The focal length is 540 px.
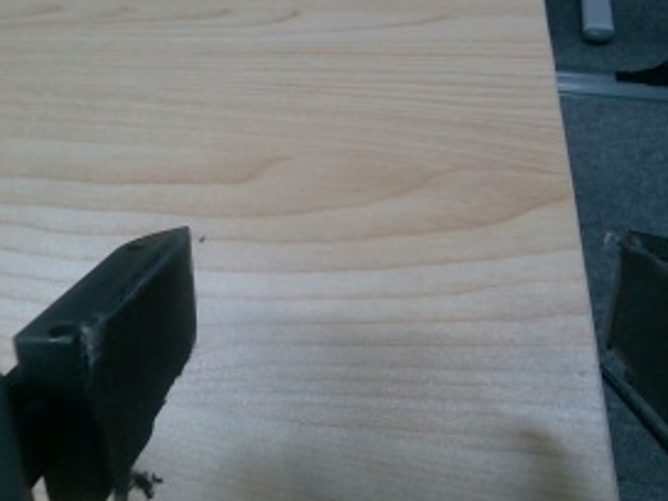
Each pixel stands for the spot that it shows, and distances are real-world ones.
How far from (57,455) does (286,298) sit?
0.078m

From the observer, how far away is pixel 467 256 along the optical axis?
148mm

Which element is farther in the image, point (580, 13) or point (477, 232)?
point (580, 13)

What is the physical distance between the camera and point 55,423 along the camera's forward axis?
6.8 cm

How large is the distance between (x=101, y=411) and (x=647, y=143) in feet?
3.960

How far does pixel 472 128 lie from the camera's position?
0.594ft

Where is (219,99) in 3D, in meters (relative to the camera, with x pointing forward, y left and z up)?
(0.201, 0.043, 0.057)

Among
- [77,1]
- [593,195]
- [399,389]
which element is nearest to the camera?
[399,389]

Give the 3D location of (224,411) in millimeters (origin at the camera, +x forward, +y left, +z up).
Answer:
(125, 25, -37)

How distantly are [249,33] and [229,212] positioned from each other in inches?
4.19

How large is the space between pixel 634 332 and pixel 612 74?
4.238 ft

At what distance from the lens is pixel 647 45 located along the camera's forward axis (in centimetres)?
122.4

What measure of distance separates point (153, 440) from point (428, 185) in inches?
4.10

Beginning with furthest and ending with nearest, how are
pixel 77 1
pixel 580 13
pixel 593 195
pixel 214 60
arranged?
pixel 580 13
pixel 593 195
pixel 77 1
pixel 214 60

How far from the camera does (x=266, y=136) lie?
186 mm

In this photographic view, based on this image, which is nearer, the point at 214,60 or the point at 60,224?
the point at 60,224

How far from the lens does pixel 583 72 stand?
1.178m

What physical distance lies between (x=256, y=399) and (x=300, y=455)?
1.7cm

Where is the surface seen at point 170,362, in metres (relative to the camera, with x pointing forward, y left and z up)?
(0.089, 0.027, -0.018)

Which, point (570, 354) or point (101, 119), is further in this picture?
point (101, 119)

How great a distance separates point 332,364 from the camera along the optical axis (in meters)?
0.130

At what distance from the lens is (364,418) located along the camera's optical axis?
0.121 meters

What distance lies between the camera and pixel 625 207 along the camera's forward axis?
3.126 ft
